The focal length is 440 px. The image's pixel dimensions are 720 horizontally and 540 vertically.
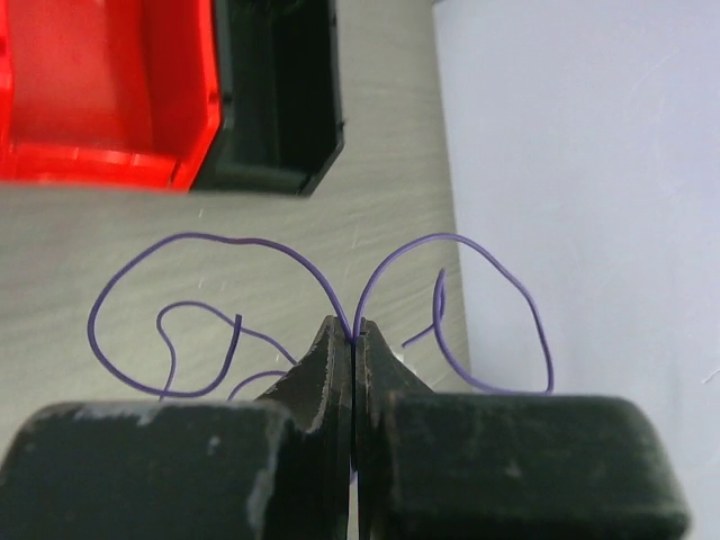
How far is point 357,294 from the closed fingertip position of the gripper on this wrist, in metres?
0.36

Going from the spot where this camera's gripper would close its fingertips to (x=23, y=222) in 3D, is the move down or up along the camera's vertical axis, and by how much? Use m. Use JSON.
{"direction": "up", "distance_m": 0.050}

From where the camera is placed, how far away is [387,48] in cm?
55.9

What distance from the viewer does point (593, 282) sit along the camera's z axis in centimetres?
62.4

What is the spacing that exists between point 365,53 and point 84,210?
0.37 m

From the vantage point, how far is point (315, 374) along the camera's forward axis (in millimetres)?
94

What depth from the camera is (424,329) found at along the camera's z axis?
24.44 inches

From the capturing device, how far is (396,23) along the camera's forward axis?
57.4cm

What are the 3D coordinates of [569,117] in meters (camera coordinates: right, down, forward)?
(0.285, -0.212, 0.599)

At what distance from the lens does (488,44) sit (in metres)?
0.65

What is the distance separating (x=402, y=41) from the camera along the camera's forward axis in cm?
58.3

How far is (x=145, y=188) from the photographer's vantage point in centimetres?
33.1

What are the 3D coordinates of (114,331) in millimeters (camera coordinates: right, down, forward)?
(-177, 42, 314)

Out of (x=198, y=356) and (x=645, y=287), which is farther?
(x=645, y=287)

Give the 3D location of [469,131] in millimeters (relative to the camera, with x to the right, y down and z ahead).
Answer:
(168, -220, 684)

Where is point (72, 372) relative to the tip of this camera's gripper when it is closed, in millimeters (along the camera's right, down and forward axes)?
(-191, 49, 145)

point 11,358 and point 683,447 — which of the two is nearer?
point 11,358

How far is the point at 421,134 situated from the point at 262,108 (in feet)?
0.91

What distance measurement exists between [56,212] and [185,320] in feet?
0.39

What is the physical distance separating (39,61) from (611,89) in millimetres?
606

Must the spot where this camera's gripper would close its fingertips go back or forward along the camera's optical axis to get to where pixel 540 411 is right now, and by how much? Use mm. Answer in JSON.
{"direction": "back", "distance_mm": 115}

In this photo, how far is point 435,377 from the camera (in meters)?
0.64

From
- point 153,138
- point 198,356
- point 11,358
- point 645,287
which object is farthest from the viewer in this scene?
point 645,287

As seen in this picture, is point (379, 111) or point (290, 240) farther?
point (379, 111)

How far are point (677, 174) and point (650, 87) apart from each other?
11.3cm

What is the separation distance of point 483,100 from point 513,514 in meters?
0.72

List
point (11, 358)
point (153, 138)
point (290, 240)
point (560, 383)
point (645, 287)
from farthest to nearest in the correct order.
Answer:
point (560, 383) > point (645, 287) > point (290, 240) > point (153, 138) > point (11, 358)
